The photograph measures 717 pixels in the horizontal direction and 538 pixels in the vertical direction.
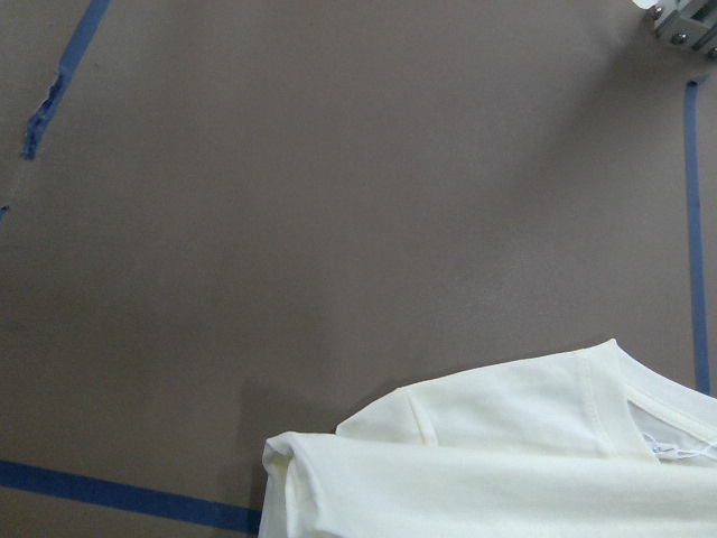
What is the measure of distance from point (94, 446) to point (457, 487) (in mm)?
168

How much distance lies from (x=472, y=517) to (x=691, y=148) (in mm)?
299

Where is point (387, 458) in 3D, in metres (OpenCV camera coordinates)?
(0.013, 0.089, 0.248)

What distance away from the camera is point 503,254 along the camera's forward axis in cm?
30.5

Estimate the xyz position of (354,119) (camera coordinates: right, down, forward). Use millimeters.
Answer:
(-3, -92, 314)

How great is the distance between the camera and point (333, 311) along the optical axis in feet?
0.890

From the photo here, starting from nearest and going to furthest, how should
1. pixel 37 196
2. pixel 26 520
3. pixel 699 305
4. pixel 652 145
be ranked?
1. pixel 26 520
2. pixel 37 196
3. pixel 699 305
4. pixel 652 145

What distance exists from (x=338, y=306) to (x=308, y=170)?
8.1 cm

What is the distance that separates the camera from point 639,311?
31.4cm

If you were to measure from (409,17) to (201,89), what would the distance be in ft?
0.495

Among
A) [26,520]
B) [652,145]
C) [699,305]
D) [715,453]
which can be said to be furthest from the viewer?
[652,145]

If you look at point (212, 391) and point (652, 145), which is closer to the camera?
point (212, 391)

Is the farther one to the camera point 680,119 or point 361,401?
point 680,119

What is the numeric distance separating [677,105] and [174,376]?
38.6 cm

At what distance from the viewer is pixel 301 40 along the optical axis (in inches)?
12.80

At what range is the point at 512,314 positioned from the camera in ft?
0.964

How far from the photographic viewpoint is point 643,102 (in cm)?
37.3

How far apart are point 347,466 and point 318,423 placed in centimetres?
2.4

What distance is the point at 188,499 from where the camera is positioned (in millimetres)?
229

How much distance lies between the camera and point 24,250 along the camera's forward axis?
249 mm

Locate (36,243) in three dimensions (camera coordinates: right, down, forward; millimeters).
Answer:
(-156, -14, 252)

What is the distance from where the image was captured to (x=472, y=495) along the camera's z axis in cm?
25.3

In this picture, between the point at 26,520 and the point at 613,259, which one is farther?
the point at 613,259
